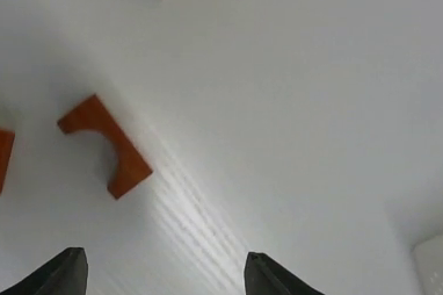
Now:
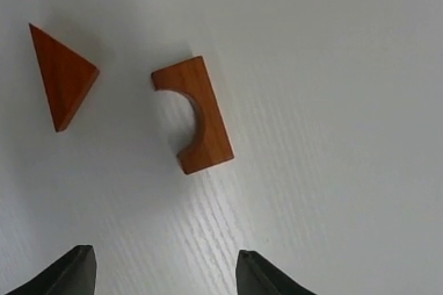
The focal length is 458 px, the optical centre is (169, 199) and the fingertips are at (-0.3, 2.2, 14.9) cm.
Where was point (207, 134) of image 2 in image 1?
[123, 158]
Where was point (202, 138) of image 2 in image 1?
[120, 163]
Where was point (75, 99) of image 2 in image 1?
out of view
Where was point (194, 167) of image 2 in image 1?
[121, 191]
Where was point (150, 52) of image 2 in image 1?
[52, 102]
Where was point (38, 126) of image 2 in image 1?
out of view
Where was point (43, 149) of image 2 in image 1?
out of view
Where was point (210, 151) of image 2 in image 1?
[130, 172]
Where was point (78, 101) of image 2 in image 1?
[2, 166]
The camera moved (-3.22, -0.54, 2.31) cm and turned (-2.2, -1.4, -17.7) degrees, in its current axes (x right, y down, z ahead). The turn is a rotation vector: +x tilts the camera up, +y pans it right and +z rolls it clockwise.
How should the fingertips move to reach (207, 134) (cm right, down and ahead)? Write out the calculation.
In image 1: (123, 158)
Lens distortion: small
Without the rotation = (123, 158) rotated by (2.2, 1.4, 17.7) degrees = (151, 130)
Parallax in x = 151 − 207 = -56 px
Pixels from centre = 151 − 169 = -18 px
Depth = (focal length × move right − pixels from centre × move ahead) ÷ parallax = (458 × (-3.22) − (-18) × 2.31) ÷ (-56) = (-1474.76 − (-41.58)) ÷ (-56) = -1433.18 ÷ (-56) = 25.6 cm
Right of the camera = (x − centre x) × depth ÷ focal length = (207 − 169) × 25.6 ÷ 458 = 2.1 cm
Down from the camera = (y − centre y) × depth ÷ focal length = (134 − 199) × 25.6 ÷ 458 = -3.6 cm
From the fingertips = (right, down, depth) − fingertips = (2.1, -3.6, 25.6) − (-0.3, 2.2, 14.9) = (2.4, -5.8, 10.7) cm
If I closed now, would that point be between the fingertips? no
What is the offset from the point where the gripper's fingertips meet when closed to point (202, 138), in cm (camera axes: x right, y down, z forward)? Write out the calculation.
In image 1: (120, 163)
Lens distortion: small
Without the rotation = (120, 163) rotated by (2.2, 1.4, 17.7) degrees = (147, 134)
Parallax in x = 147 − 202 = -55 px
Pixels from centre = 147 − 169 = -22 px
Depth = (focal length × move right − pixels from centre × move ahead) ÷ parallax = (458 × (-3.22) − (-22) × 2.31) ÷ (-55) = (-1474.76 − (-50.82)) ÷ (-55) = -1423.94 ÷ (-55) = 25.9 cm
Right of the camera = (x − centre x) × depth ÷ focal length = (202 − 169) × 25.9 ÷ 458 = 1.9 cm
Down from the camera = (y − centre y) × depth ÷ focal length = (138 − 199) × 25.9 ÷ 458 = -3.4 cm
From the fingertips = (right, down, depth) − fingertips = (1.9, -3.4, 25.9) − (-0.3, 2.2, 14.9) = (2.2, -5.6, 11.0) cm
If I closed now, would that point be between the fingertips? no
